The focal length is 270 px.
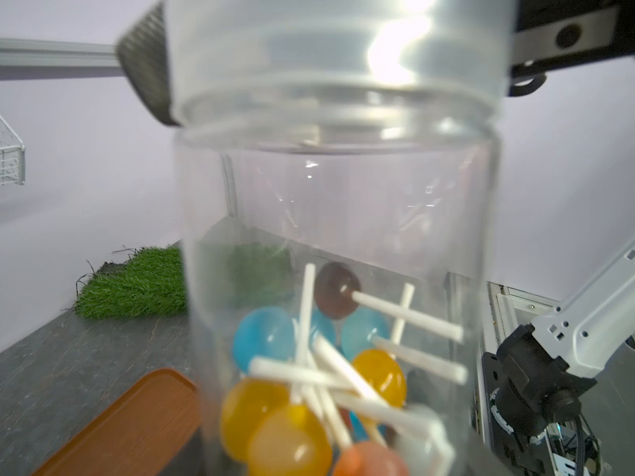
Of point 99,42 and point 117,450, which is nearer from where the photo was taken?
point 117,450

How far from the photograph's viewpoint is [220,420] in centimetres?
7.3

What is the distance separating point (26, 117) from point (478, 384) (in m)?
0.815

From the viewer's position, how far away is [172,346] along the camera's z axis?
45.7 centimetres

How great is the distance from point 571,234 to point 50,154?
3.274 feet

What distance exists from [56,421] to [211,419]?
18.29 inches

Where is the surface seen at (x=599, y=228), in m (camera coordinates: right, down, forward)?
(0.577, -0.018, 0.525)

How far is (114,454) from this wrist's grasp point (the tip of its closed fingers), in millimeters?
393

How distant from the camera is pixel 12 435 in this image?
1.142ft

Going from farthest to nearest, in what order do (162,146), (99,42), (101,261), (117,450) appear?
(162,146) > (101,261) > (99,42) > (117,450)

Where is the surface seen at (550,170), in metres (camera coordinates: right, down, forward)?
(0.462, -0.125, 0.512)

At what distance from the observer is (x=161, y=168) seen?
654mm

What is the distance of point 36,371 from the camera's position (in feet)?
1.365

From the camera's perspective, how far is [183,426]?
1.176 feet

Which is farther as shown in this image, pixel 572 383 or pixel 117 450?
pixel 117 450

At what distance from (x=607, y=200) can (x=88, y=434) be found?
91.8 cm

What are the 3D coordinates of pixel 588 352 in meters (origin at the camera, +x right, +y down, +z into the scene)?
(0.278, 0.110, 0.265)

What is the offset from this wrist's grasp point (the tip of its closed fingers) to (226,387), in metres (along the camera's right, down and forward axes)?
(-0.085, 0.076, 0.148)

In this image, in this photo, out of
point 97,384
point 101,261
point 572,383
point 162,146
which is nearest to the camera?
point 572,383

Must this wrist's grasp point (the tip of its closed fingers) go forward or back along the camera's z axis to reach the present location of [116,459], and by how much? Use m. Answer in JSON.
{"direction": "forward", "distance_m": 0.232}

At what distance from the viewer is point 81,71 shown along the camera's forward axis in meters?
0.473

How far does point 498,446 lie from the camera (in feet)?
1.140

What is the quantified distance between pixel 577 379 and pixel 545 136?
1.366ft

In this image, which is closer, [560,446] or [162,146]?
[560,446]

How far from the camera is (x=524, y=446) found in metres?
0.342

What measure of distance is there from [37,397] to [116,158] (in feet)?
1.313

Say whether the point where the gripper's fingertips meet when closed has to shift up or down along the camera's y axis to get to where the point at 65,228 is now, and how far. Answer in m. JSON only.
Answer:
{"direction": "up", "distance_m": 0.066}
